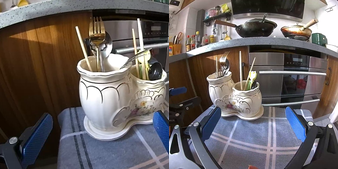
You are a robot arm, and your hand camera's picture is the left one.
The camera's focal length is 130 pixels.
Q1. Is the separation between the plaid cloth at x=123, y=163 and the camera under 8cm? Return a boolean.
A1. False

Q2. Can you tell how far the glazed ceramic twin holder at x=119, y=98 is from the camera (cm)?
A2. 17.5cm

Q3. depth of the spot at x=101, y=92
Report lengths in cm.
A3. 17.2cm

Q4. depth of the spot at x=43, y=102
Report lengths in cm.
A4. 44.8cm

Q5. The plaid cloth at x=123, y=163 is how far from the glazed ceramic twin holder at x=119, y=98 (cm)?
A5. 12.4cm

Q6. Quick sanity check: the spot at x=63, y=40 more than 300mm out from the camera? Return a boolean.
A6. True

